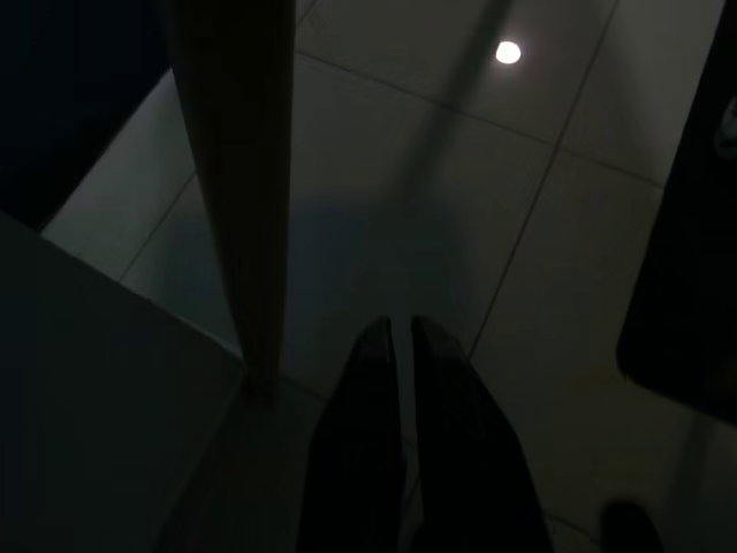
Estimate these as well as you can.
> What is the distance between the tiled floor located at (461, 206) and the surface at (575, 37), measured point to point? No need to be exact.
0.46 m
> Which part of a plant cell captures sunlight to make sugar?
The chloroplast
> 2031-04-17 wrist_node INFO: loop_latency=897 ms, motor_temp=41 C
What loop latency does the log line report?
The log line reports a loop latency of 897 ms.
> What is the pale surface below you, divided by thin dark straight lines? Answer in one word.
Floor
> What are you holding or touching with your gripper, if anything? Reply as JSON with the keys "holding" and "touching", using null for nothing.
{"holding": null, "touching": null}
> What is the true 3D distance from the surface at (646, 134) to the surface at (625, 205)? No need to be exact.
0.16 m
> how far between the surface at (389, 91) and the surface at (666, 129)
No need to be exact.
0.53 m
> Estimate the distance from the camera to the tiled floor located at (461, 206). No need to be exact.
0.83 m
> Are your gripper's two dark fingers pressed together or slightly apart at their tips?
The tips are slightly apart, with a narrow gap between them.
